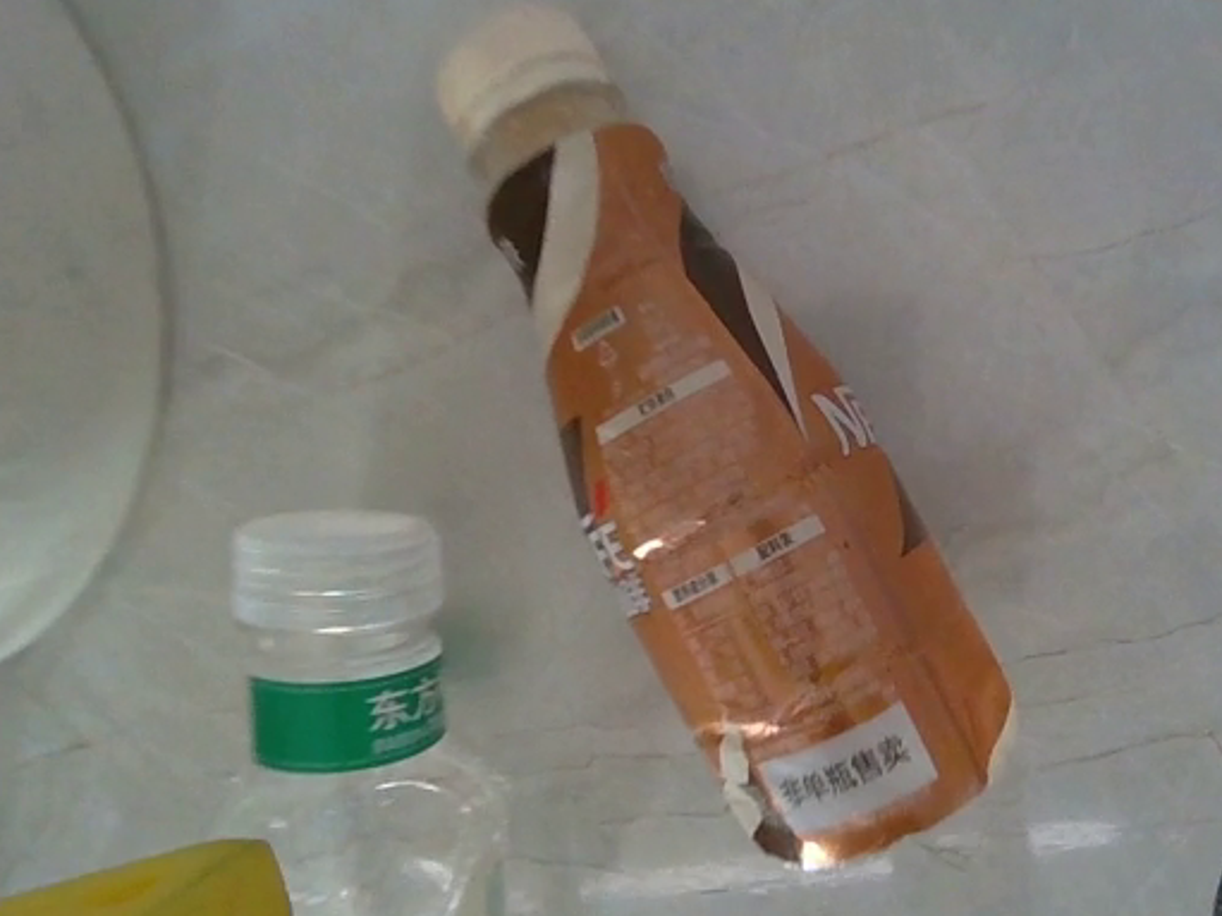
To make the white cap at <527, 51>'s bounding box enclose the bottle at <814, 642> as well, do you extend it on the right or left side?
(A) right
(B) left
(A)
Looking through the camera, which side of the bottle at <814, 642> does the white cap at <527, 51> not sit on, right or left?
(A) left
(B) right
(B)
